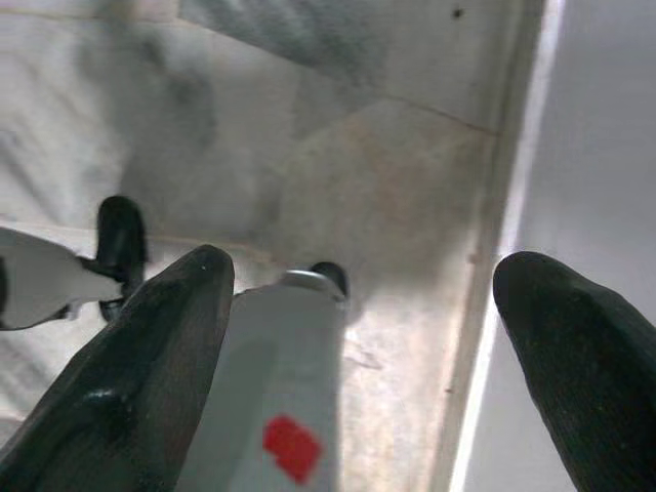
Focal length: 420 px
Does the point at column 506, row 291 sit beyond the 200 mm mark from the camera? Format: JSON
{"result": false}
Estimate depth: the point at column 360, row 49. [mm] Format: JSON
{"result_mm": 585}
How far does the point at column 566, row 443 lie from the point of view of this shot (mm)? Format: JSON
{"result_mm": 73}
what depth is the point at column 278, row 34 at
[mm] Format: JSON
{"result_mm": 592}
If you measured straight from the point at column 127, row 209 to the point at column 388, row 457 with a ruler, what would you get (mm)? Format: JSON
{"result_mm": 540}
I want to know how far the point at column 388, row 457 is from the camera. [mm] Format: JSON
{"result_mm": 630}
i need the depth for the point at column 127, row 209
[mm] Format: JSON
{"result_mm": 616}
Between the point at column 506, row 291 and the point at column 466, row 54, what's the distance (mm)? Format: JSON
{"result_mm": 569}
